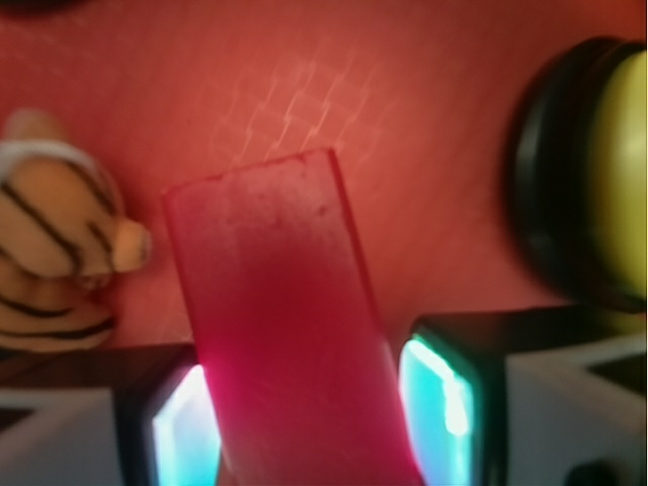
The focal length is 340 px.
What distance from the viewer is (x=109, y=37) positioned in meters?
0.101

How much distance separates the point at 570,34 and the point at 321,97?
0.092 m

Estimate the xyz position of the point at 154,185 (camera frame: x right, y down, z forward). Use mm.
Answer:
(-49, -20, 106)

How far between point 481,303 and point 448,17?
9.6cm

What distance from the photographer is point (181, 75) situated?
0.103m

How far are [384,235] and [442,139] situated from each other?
0.037 metres

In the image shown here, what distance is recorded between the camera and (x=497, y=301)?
0.113 m

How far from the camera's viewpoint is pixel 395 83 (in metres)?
0.105

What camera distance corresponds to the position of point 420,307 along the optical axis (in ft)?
0.371

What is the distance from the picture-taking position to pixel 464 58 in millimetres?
105

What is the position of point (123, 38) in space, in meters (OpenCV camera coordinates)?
(-0.060, -0.067, 0.101)

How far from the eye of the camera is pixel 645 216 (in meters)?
0.071

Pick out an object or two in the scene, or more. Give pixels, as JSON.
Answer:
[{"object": "striped tiger toy", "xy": [56, 267]}, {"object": "yellow button", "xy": [608, 172]}, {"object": "block", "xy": [289, 335]}]

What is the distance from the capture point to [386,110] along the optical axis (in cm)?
10.6

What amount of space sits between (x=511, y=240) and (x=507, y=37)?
0.068 meters
